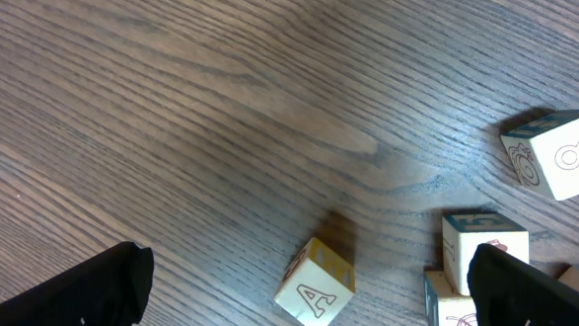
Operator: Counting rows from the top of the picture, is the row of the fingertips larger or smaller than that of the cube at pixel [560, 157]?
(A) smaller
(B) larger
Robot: B
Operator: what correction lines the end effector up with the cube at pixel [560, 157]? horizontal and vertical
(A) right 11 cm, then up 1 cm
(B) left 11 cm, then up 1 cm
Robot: A
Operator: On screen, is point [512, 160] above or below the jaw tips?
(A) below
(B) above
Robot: B
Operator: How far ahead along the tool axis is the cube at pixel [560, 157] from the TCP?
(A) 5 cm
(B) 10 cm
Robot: A
